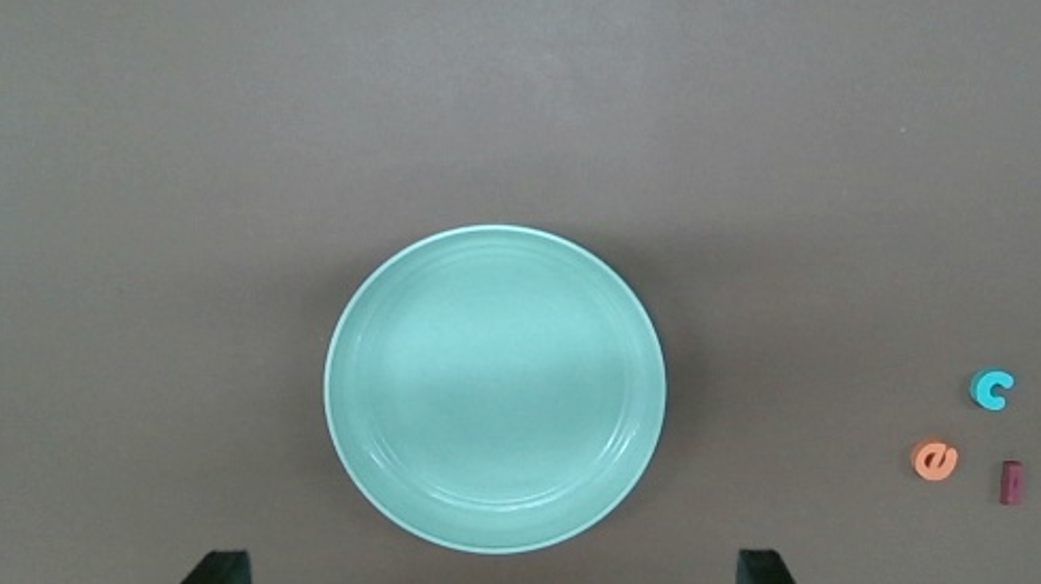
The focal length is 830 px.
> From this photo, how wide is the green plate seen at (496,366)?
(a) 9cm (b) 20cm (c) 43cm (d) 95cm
(b)
